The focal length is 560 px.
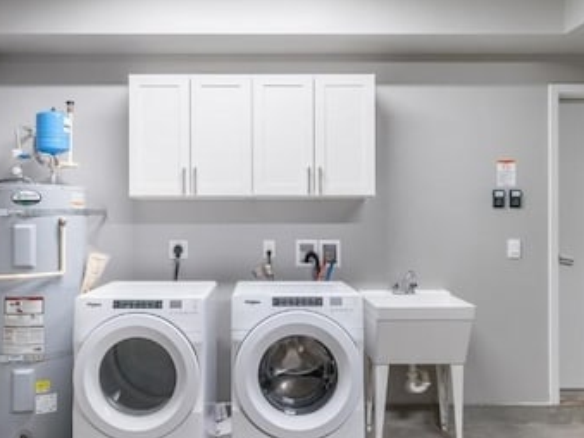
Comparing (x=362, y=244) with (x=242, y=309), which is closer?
(x=242, y=309)

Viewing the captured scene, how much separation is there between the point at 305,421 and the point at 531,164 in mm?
2176

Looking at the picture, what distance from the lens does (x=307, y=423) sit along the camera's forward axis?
2.64 m

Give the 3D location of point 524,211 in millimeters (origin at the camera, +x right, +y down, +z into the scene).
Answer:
(1455, -49, 3649)

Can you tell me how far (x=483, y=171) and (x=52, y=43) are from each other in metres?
2.74

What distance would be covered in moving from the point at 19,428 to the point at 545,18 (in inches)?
141

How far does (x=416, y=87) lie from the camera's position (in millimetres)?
3596

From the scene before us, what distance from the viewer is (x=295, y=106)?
3179mm

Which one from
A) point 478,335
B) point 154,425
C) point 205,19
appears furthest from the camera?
point 478,335

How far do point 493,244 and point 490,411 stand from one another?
3.40ft

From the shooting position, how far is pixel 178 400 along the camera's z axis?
264 centimetres

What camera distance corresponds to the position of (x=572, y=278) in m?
3.76

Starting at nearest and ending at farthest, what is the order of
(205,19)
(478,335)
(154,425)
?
(154,425) < (205,19) < (478,335)

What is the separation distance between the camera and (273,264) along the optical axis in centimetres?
353

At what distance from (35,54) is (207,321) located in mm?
2029

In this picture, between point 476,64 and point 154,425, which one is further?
point 476,64

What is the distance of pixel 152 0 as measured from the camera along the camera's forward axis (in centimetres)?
306

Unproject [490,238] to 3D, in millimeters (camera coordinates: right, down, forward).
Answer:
(1237, 124, 3633)

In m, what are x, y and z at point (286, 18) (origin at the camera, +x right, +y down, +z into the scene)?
(-0.04, -1.11, 3.10)

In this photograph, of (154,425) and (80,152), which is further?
(80,152)

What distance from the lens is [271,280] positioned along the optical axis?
3.46 metres

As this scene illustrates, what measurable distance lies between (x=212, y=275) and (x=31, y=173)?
4.23ft

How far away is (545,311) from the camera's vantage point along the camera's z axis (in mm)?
3645
